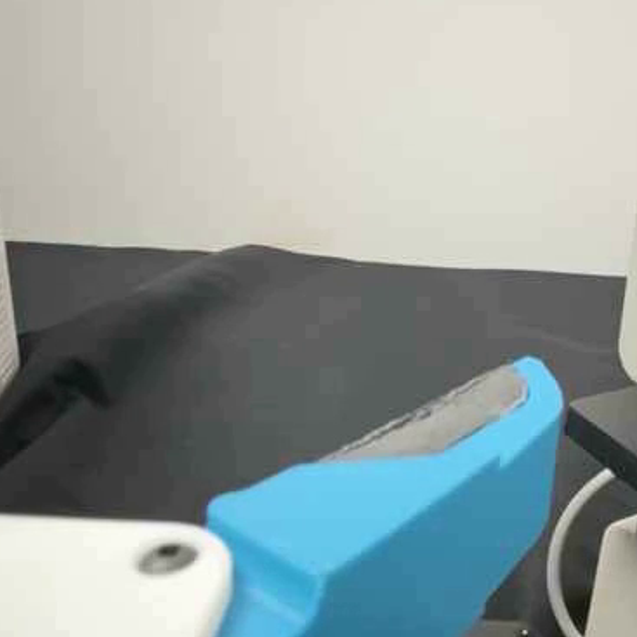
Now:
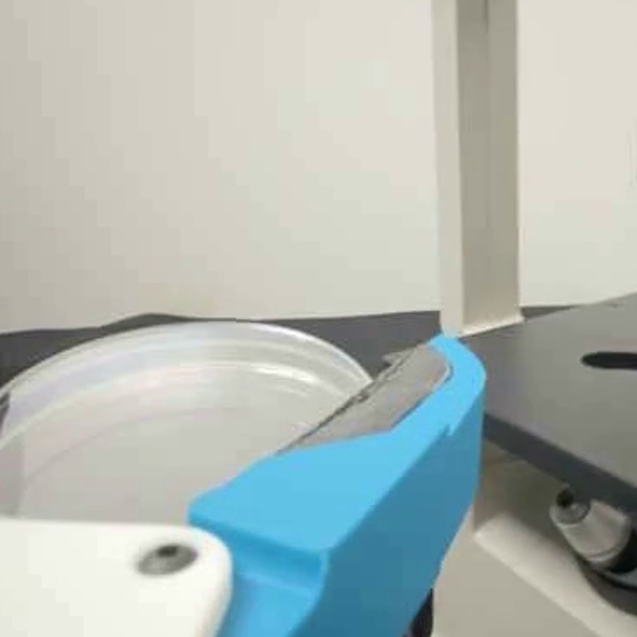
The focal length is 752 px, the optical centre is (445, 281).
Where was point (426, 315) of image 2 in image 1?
[540, 276]
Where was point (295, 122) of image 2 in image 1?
[424, 54]
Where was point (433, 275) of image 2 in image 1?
[552, 233]
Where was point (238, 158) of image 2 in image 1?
[360, 89]
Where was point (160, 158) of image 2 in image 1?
[281, 83]
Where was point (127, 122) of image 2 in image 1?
[251, 41]
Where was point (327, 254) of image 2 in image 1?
[442, 200]
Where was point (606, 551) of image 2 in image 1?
out of view
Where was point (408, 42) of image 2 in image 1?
out of view
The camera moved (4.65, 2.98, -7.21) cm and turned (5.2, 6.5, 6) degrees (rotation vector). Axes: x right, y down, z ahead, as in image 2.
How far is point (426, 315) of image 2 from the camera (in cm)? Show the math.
Match in image 1: (540, 276)
Lens distortion: small
Without the rotation = (540, 276) rotated by (-5.2, -6.5, -6) degrees = (457, 339)
Shift in x = 457 - 426 = 31 px
Pixels from centre = 457 - 445 = 12 px
Depth = (focal length * move right - pixels from centre * move ahead) / shift = (752 * 4.65 - 12 * (-7.21)) / 31 = (3496.8 - (-86.52)) / 31 = 3583.32 / 31 = 115.6 cm
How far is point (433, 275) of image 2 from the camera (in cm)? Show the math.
Match in image 1: (552, 233)
Lens distortion: small
Without the rotation = (552, 233) rotated by (-5.2, -6.5, -6) degrees = (464, 295)
Shift in x = 464 - 433 = 31 px
Pixels from centre = 464 - 445 = 19 px
Depth = (focal length * move right - pixels from centre * move ahead) / shift = (752 * 4.65 - 19 * (-7.21)) / 31 = (3496.8 - (-136.99)) / 31 = 3633.79 / 31 = 117.2 cm
